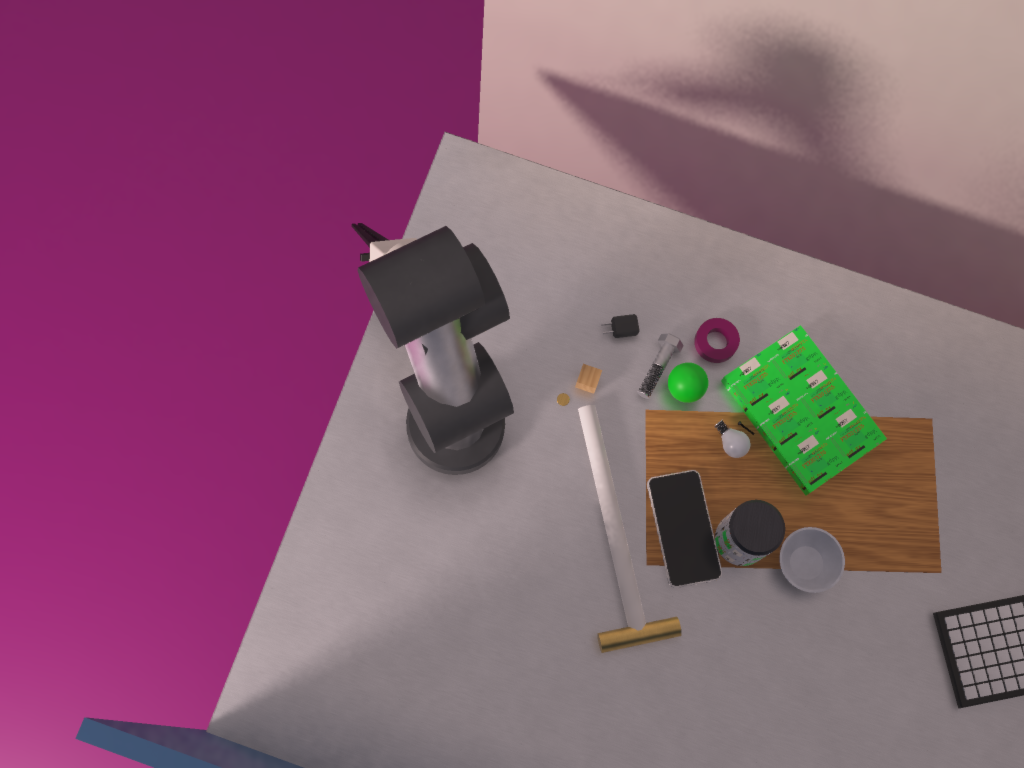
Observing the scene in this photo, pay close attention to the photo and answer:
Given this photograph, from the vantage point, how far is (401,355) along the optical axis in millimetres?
1958

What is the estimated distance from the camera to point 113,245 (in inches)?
105.67

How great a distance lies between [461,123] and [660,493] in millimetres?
1145

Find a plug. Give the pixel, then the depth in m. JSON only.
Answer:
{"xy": [623, 326], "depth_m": 1.963}

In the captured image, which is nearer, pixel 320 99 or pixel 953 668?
pixel 953 668

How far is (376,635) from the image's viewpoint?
1855 mm

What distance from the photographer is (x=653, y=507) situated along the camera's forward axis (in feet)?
6.260

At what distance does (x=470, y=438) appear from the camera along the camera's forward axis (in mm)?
1843

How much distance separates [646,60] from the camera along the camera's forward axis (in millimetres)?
2067

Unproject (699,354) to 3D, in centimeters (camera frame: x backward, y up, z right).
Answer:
(-197.6, 4.2, 26.9)

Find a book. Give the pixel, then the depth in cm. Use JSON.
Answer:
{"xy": [803, 410], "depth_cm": 193.7}

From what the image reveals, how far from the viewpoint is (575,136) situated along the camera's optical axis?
238.4 centimetres

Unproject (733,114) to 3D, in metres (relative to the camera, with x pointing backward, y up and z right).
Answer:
(-2.130, 0.416, 0.342)

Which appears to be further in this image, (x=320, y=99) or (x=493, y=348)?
(x=320, y=99)

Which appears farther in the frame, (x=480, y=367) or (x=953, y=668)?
(x=953, y=668)

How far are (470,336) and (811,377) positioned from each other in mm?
560

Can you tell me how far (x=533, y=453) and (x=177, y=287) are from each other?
3.415ft

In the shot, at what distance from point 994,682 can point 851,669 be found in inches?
7.50

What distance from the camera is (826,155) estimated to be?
84.67 inches
